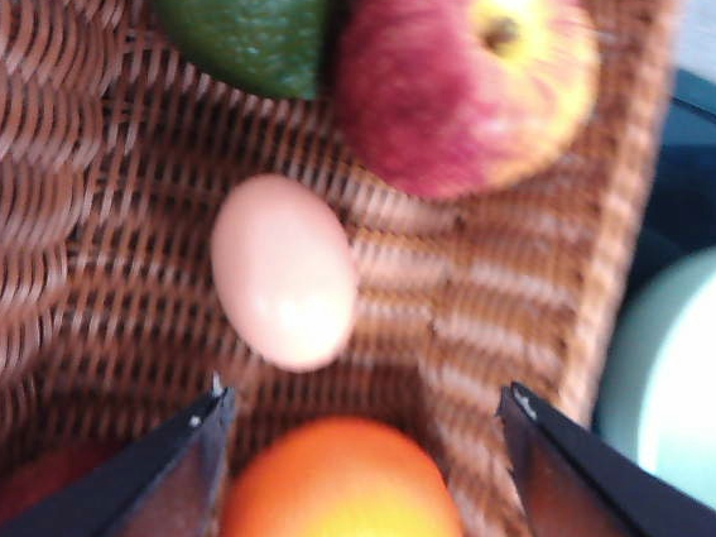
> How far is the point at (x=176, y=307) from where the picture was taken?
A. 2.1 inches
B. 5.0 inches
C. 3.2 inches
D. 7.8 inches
D.
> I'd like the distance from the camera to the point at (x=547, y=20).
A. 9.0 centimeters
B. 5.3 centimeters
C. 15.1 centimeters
C.
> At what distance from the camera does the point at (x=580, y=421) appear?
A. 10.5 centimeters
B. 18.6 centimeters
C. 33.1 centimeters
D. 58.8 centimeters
B.
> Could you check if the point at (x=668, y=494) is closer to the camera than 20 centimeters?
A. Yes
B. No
A.
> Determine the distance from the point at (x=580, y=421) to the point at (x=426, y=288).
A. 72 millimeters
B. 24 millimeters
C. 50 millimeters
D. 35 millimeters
A.
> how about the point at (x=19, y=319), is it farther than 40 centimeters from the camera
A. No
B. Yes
A.
